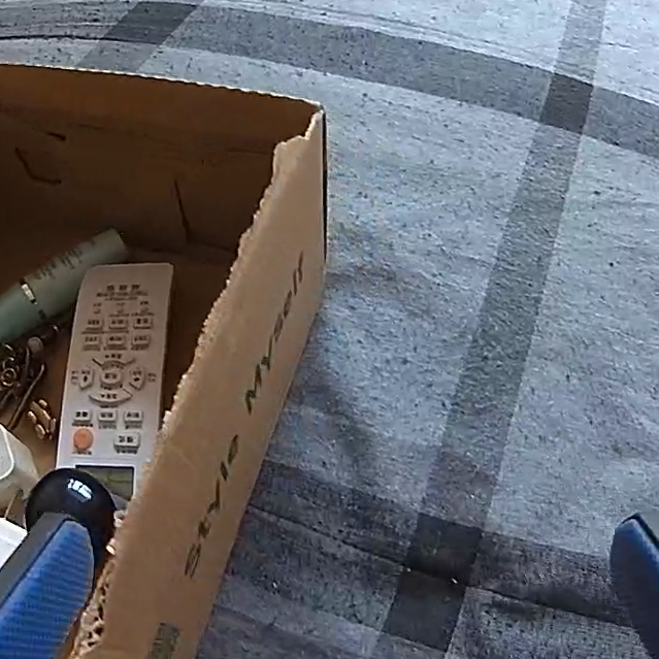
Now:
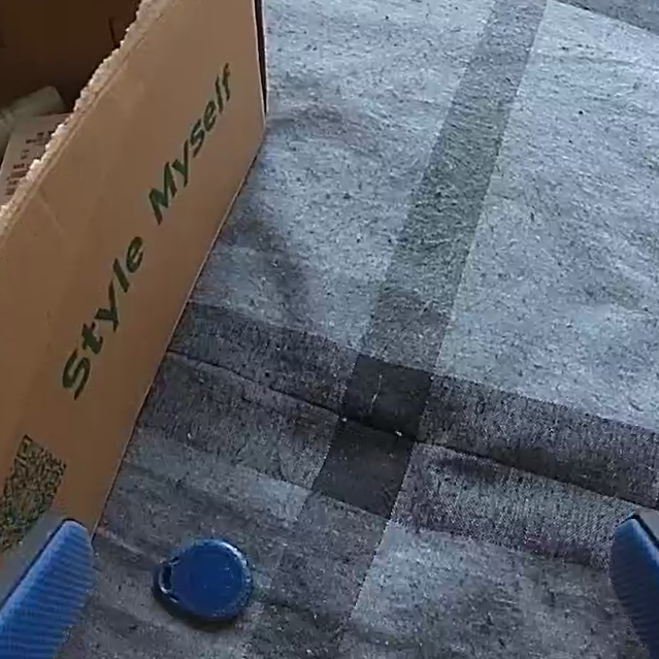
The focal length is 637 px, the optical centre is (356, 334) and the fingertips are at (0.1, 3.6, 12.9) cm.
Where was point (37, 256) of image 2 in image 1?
[173, 491]
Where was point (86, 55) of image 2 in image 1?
[150, 206]
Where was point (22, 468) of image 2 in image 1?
[156, 646]
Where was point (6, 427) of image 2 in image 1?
[148, 622]
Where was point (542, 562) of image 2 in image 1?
out of view
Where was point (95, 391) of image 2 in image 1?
[203, 564]
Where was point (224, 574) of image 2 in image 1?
out of view
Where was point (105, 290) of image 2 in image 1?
[214, 488]
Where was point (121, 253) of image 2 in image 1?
[224, 453]
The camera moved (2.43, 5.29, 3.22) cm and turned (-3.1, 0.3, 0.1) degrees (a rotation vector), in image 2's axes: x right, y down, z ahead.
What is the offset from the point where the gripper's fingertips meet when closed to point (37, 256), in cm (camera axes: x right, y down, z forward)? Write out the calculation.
Match in image 1: (173, 491)
Lens distortion: too large to triangulate
Estimated depth ≈ 13.9 cm
Right of the camera ≈ -7.7 cm
Down from the camera ≈ -1.9 cm
From the fingertips = (right, down, depth) - fingertips = (-7.7, -1.9, 13.9) - (0.1, 3.6, 12.9) = (-7.8, -5.5, 1.0) cm
Is that point where the fingertips would close? no
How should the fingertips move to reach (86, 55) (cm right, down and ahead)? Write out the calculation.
Match in image 1: (150, 206)
Lens distortion: too large to triangulate
Estimated depth ≈ 26.0 cm
Right of the camera ≈ -12.7 cm
Down from the camera ≈ -13.2 cm
From the fingertips = (right, down, depth) - fingertips = (-12.7, -13.2, 26.0) - (0.1, 3.6, 12.9) = (-12.8, -16.8, 13.1) cm
Is that point where the fingertips would close? no
